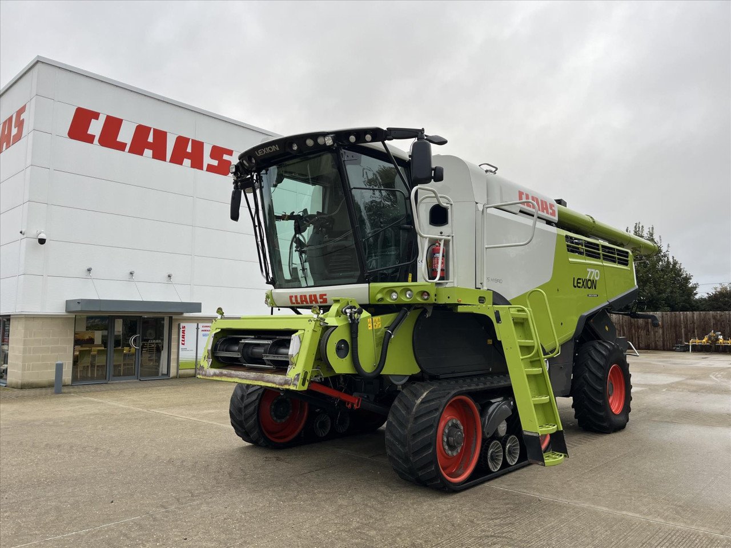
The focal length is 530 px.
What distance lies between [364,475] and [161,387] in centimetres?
983

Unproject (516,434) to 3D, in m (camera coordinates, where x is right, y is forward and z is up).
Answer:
(1.57, 5.54, -1.66)

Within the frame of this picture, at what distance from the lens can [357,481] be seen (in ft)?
16.4

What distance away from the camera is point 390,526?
12.8ft

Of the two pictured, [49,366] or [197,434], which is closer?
[197,434]

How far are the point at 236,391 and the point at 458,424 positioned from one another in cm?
268

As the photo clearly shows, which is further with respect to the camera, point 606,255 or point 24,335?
point 24,335

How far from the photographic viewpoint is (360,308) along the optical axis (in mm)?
4715

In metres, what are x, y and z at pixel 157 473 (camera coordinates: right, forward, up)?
(-2.08, 5.34, -2.00)

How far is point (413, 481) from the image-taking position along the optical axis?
15.2 ft

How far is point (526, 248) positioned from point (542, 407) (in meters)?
1.99

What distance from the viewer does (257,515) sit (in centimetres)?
411

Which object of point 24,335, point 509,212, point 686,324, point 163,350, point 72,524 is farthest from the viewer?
point 686,324

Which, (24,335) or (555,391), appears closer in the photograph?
(555,391)

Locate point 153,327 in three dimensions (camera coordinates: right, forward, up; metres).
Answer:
(-6.03, 15.18, -1.52)

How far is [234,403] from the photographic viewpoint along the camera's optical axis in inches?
240

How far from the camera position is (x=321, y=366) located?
15.1 ft

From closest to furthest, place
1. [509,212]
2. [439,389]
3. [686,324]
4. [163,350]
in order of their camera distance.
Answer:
[439,389] → [509,212] → [163,350] → [686,324]

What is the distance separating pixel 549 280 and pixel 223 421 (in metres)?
5.25

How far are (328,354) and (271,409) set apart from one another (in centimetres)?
217

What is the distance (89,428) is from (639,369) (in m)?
15.6

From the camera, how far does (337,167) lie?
5.02 meters

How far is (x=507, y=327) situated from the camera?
4996mm
